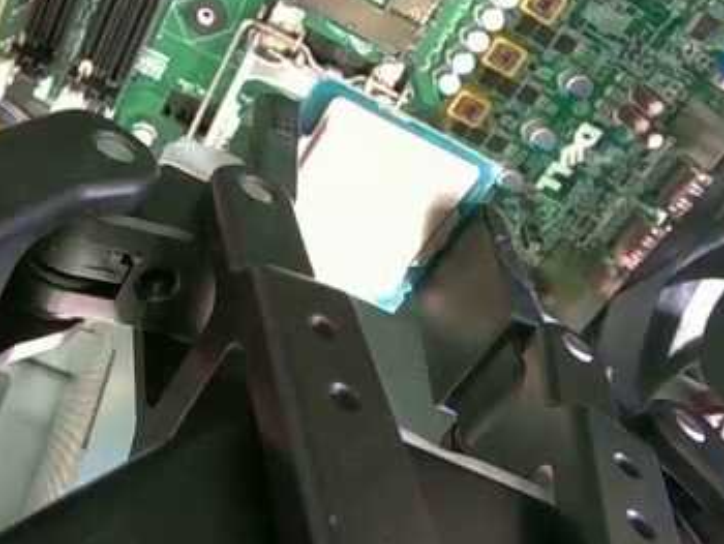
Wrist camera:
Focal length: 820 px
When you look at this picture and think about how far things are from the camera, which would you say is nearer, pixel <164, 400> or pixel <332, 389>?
pixel <332, 389>
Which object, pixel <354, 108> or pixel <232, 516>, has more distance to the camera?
pixel <354, 108>
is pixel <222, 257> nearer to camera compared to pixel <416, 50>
yes
